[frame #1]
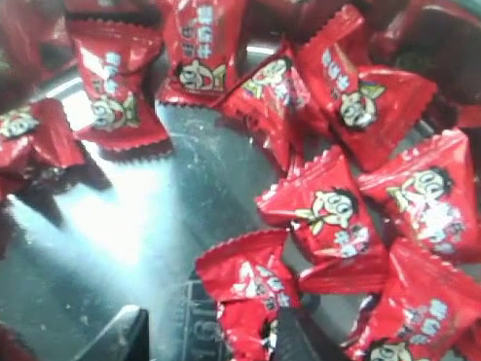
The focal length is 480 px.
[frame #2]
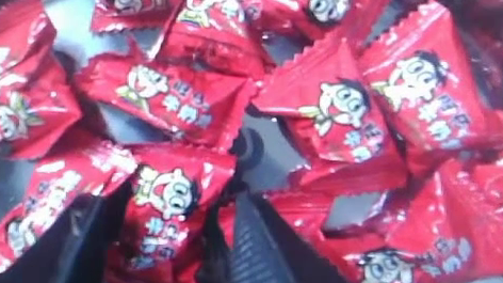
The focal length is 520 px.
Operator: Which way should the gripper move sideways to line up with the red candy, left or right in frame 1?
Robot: Right
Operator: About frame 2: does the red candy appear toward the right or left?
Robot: Left
